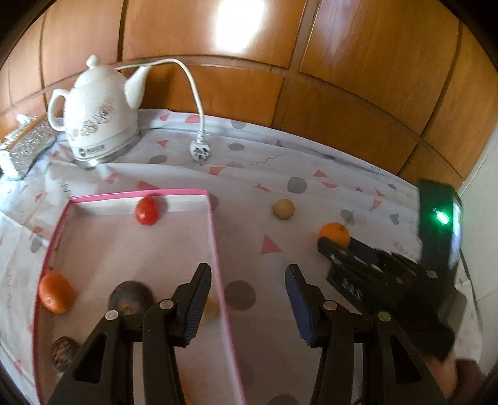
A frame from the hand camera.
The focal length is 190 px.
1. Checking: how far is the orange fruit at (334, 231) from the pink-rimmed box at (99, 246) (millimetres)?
263 mm
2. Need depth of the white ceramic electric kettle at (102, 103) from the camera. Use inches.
7.5 in
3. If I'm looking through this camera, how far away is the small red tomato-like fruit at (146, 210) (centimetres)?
17.9 cm
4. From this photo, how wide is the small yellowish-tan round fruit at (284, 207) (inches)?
1.0 in
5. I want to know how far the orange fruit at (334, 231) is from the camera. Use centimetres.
19.9 cm
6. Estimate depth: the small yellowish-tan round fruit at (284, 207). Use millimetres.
235 mm
